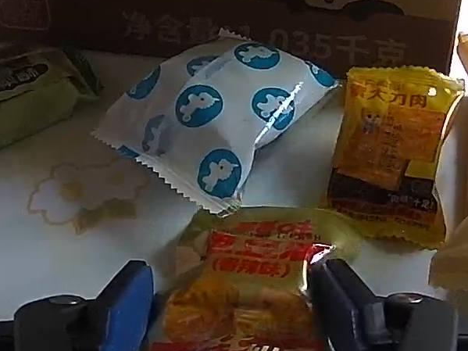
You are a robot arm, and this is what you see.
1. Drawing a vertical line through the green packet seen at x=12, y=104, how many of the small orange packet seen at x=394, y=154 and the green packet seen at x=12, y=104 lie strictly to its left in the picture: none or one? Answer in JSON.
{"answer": "none"}
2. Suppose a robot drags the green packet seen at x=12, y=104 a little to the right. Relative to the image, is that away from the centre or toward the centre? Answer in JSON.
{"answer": "toward the centre"}
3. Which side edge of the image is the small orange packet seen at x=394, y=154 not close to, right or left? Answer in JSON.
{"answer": "left"}
